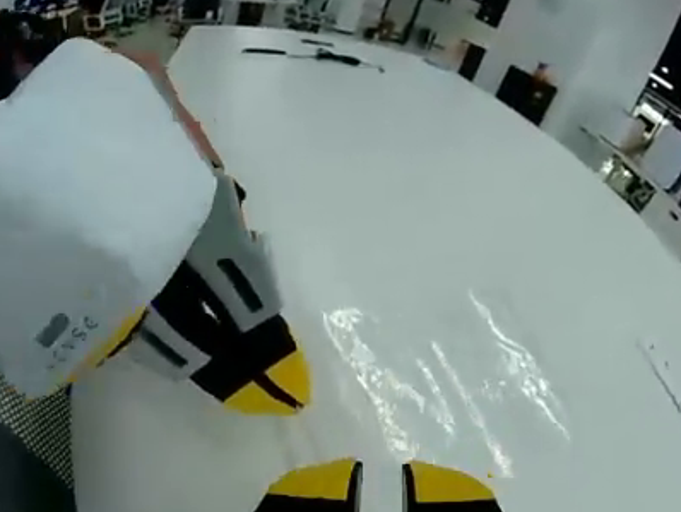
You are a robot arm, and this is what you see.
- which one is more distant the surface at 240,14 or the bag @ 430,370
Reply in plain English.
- It's the surface at 240,14.
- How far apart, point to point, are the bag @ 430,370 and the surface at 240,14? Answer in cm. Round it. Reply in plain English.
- Around 450 centimeters.
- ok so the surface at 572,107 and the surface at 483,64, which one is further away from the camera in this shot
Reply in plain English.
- The surface at 483,64, I'd say.
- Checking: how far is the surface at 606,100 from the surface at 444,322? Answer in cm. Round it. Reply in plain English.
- ~252 centimeters
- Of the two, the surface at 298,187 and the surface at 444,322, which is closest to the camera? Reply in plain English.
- That would be the surface at 444,322.
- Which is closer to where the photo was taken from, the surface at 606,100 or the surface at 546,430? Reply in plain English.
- The surface at 546,430, by the look of it.
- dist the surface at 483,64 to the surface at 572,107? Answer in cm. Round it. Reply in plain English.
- About 70 centimeters, straight-line.
